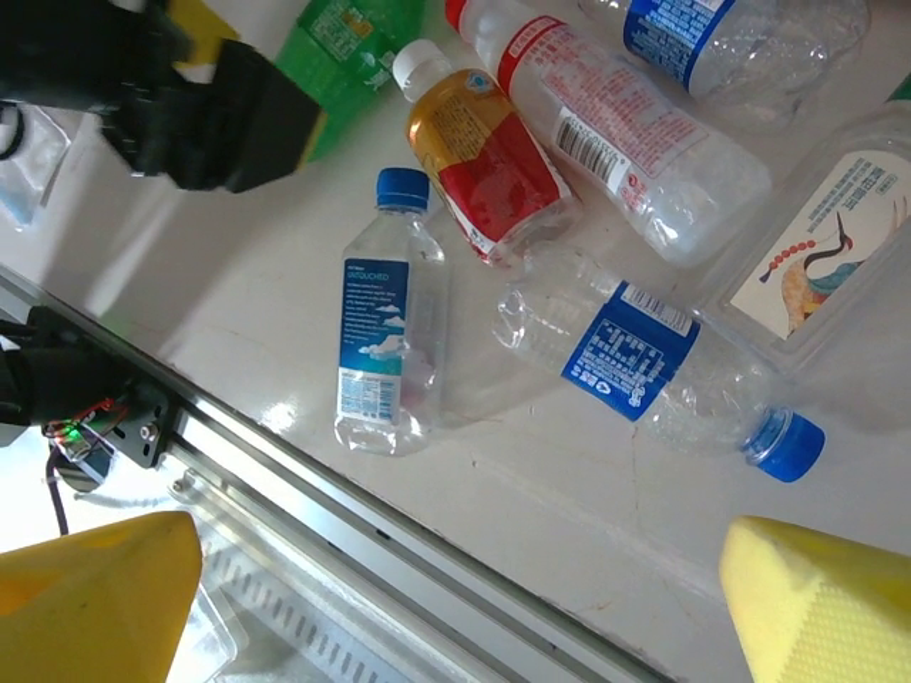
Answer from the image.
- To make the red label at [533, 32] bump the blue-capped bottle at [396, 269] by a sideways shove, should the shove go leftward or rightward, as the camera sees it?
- Leftward.
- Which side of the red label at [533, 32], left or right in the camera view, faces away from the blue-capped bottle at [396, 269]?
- Right.
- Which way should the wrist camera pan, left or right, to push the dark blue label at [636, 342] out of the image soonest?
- Left.
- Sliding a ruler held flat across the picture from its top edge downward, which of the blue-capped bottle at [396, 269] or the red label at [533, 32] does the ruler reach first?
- The red label.
